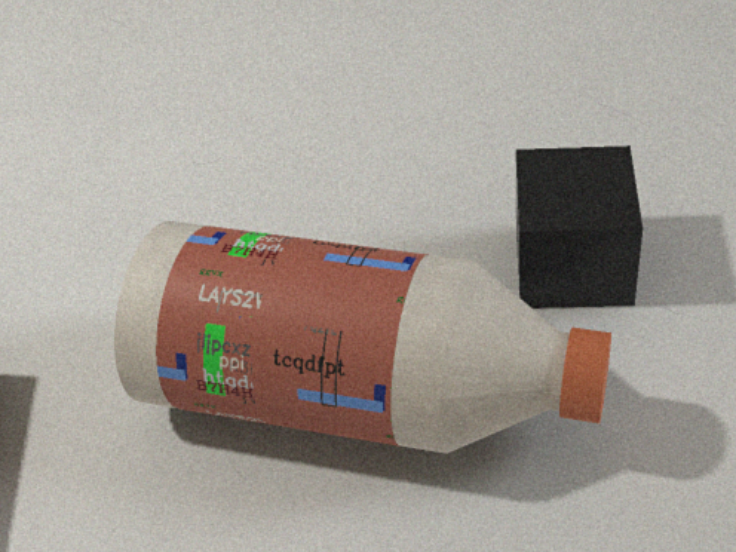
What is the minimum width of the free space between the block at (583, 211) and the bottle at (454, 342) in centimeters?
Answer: 2.0 cm
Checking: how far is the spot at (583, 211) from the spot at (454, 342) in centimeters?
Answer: 8.6 cm
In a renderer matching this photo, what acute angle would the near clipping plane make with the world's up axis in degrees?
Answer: 48 deg
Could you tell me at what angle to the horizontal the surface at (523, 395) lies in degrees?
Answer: 72 deg
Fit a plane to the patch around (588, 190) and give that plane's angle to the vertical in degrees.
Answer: 90 deg
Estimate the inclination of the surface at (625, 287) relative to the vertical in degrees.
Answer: 0 deg
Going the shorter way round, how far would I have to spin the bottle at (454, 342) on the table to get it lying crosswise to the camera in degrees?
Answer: 15 deg
